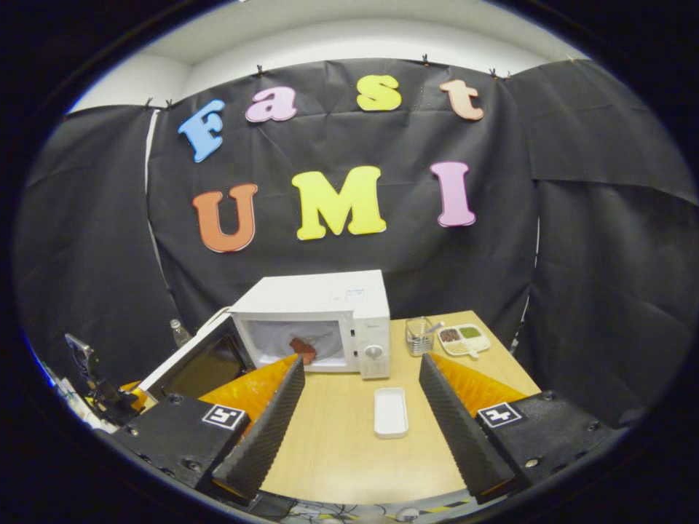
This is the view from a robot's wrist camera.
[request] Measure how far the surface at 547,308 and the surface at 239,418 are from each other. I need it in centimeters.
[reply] Close to 129.4 centimeters.
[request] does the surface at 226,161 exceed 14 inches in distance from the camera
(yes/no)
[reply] Yes.
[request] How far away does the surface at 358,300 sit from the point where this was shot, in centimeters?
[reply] Depth: 57.8 centimeters.
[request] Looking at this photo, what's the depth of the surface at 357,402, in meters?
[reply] It's about 0.497 meters away.
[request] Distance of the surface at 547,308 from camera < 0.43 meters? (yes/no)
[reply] No.
